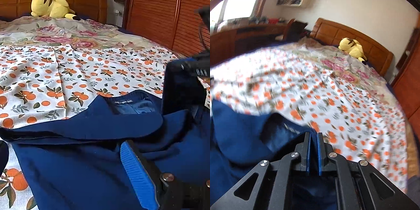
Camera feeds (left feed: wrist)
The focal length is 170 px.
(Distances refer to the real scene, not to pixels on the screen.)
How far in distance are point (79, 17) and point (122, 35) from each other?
2.097 feet

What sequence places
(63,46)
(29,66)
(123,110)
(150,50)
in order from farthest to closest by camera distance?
(150,50) > (63,46) > (29,66) > (123,110)

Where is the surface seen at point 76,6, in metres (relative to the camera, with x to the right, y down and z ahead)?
(-0.255, -1.058, 1.568)

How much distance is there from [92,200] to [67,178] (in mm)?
40

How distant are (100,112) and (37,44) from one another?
0.615 meters

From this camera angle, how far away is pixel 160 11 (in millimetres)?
1197

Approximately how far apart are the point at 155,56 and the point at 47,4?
1.087 m

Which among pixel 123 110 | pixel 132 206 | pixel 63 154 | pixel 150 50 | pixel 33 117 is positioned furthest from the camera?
pixel 150 50

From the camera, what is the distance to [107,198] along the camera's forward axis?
6.35 inches

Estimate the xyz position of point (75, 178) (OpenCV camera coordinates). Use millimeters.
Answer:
(-30, 85, 178)

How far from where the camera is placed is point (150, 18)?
4.310 ft

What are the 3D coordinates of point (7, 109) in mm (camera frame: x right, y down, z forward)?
(-194, 11, 297)

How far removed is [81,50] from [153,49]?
1.451 feet

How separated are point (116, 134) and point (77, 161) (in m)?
0.069

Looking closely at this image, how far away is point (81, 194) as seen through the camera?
161mm

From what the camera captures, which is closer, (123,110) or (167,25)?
(123,110)

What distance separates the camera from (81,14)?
1620 millimetres

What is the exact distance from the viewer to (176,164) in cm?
21.7

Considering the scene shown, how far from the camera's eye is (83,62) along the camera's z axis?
0.621m

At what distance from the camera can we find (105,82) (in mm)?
504

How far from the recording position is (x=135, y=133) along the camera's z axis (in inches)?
9.65

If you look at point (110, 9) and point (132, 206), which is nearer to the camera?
point (132, 206)

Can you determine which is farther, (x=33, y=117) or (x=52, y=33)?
(x=52, y=33)
